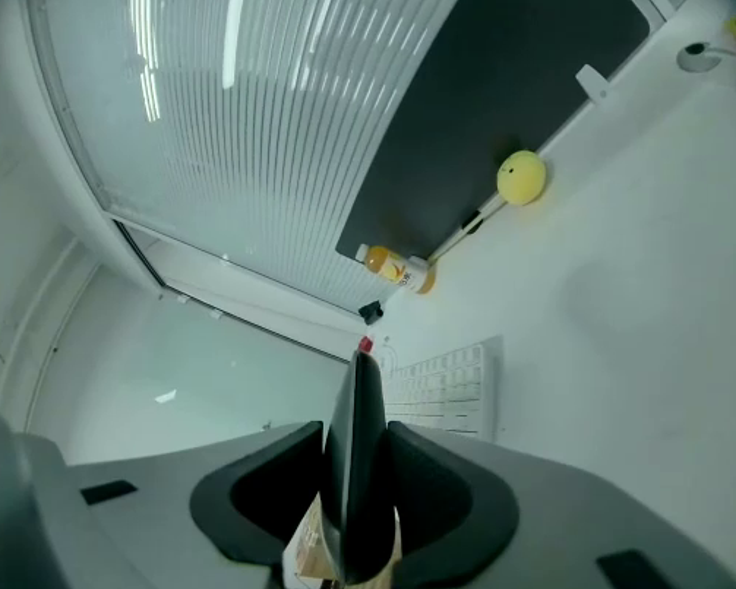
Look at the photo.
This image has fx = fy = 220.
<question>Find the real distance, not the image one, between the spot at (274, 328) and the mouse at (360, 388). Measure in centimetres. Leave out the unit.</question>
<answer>175.6</answer>
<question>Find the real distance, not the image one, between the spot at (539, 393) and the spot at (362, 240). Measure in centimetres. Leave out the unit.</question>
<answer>48.5</answer>
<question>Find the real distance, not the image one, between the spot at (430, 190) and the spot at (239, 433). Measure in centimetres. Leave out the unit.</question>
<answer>185.4</answer>
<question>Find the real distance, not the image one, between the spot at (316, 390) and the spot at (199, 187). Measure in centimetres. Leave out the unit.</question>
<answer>151.3</answer>
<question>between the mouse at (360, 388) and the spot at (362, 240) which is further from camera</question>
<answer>spot at (362, 240)</answer>
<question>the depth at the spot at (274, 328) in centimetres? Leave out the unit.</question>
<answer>168.2</answer>
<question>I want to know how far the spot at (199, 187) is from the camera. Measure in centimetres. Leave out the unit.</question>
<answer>53.9</answer>
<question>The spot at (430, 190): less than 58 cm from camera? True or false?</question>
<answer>True.</answer>
